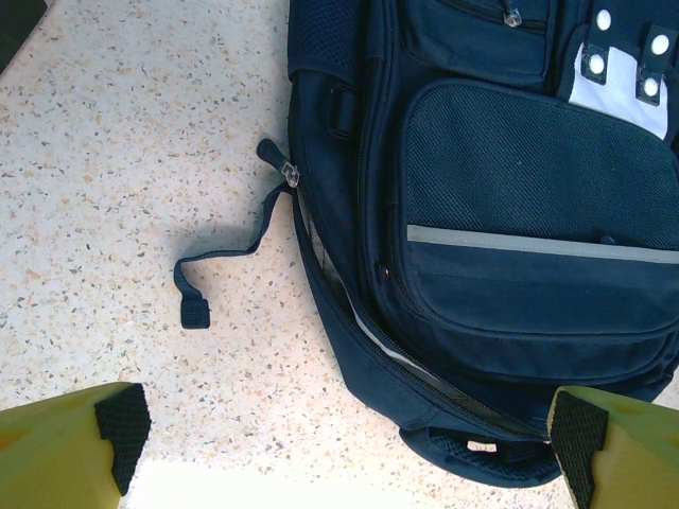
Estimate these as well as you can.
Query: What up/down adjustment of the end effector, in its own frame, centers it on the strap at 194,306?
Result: down by 6.4 centimetres
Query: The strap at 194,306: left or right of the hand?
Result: left
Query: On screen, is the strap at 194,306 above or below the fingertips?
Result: above
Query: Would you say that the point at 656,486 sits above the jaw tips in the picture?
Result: no
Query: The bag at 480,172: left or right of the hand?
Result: right
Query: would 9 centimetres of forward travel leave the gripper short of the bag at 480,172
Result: yes
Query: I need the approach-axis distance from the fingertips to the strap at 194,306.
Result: 13.1 centimetres
